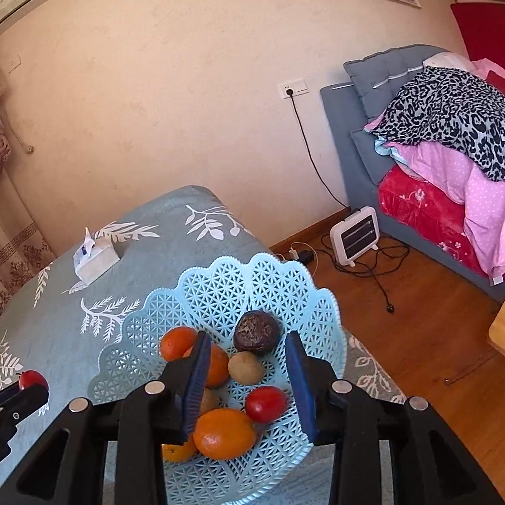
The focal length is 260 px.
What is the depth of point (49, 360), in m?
0.321
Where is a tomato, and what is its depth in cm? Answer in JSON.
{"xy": [33, 379], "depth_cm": 14.2}
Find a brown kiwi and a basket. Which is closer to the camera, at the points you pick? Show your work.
Brown kiwi: at (246, 368), depth ≈ 17.9 cm
Basket: at (248, 284), depth ≈ 23.5 cm
Compare the depths: 17.9 < 23.5
Closer to the camera: brown kiwi
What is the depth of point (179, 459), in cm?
13.7
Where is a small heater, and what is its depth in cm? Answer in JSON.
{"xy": [354, 235], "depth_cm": 123.8}
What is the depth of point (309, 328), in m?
0.178
